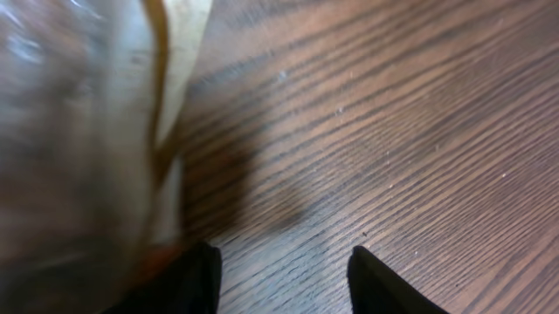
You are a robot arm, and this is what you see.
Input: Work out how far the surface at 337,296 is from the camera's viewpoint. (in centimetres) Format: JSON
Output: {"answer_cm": 12.2}
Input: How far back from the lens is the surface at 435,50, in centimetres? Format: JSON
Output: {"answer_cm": 11.5}
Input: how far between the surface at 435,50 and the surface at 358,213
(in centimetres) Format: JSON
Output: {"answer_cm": 7.4}
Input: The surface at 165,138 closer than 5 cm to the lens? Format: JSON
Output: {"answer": false}
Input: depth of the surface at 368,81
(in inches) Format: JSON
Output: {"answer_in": 4.3}
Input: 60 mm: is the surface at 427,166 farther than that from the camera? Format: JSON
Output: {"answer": true}
